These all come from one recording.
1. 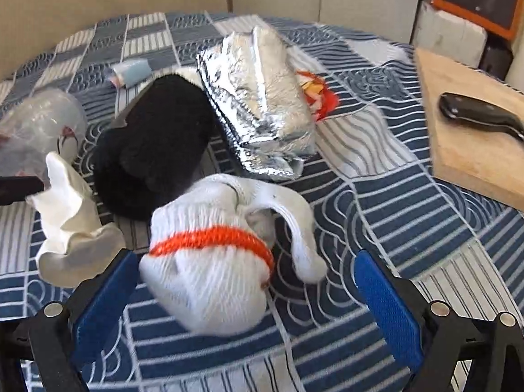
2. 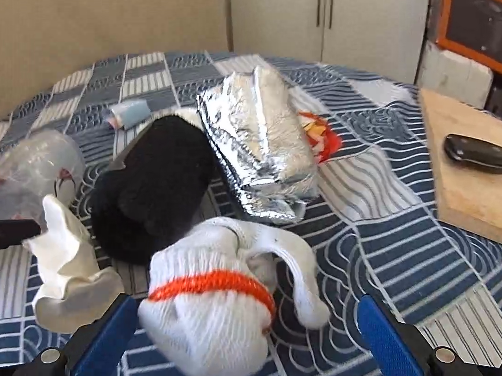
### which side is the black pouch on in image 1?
left

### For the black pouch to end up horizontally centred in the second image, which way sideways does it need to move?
right

